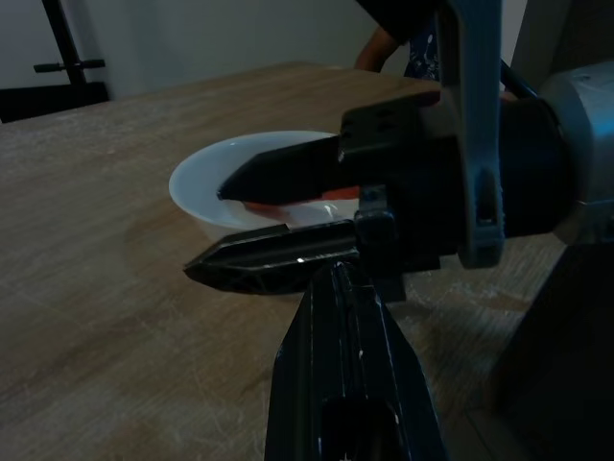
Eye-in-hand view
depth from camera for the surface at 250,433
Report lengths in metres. The camera is 0.163 m from the surface at 250,433.
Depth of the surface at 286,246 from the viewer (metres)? The surface at 286,246 sits about 0.125 m away.
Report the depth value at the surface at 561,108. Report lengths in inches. Maybe 4.6 in.
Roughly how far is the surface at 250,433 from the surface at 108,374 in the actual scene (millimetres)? I'd say 79 mm.
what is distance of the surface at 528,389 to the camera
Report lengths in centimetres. Approximately 18.0 cm.
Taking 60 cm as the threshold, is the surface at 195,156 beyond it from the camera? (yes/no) No.
